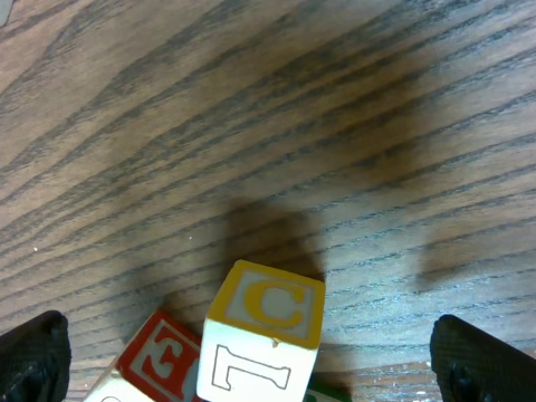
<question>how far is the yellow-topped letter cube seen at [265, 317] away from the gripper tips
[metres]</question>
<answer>roughly 0.004 m</answer>
